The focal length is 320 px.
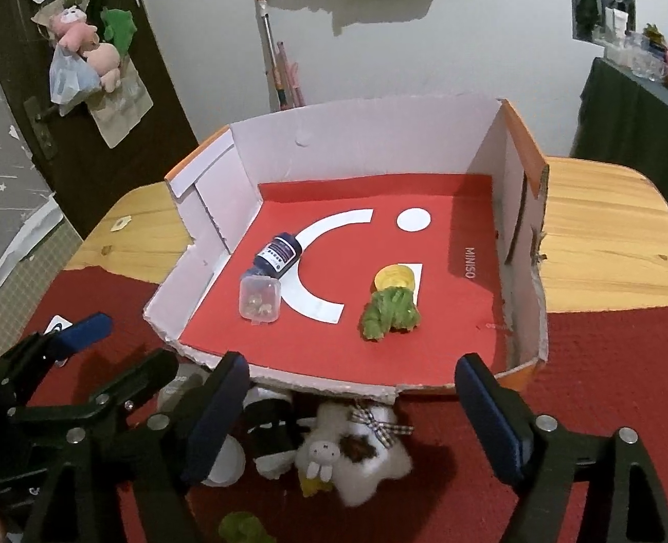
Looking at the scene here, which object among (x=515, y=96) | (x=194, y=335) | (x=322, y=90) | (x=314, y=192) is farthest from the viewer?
(x=322, y=90)

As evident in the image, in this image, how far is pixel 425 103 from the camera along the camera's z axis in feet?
0.787

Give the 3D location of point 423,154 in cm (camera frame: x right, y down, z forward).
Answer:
(8.3, -11.0, 27.5)

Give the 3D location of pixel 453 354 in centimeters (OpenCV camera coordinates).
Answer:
(7.5, 5.2, 18.5)

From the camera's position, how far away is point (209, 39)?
103.8 centimetres

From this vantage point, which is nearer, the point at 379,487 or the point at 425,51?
the point at 379,487

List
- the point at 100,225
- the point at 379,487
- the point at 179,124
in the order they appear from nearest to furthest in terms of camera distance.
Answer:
the point at 379,487 < the point at 100,225 < the point at 179,124

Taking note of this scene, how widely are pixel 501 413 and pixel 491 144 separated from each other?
247 mm

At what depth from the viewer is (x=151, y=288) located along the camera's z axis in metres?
0.327

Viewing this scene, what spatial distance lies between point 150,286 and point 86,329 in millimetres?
167

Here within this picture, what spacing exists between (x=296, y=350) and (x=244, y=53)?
1352 millimetres

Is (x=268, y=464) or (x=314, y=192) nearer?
(x=268, y=464)

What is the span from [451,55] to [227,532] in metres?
1.288

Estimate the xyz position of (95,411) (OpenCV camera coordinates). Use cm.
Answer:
(-9.4, 5.4, 8.9)

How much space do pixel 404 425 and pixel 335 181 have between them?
0.799 ft

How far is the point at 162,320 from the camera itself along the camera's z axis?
0.237 metres

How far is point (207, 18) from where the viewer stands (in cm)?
95.7

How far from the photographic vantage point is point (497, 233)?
0.250 meters

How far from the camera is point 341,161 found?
308 mm

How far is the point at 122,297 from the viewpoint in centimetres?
33.0

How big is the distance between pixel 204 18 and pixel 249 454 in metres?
1.523

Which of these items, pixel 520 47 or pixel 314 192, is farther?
pixel 520 47

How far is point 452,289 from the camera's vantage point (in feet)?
0.741
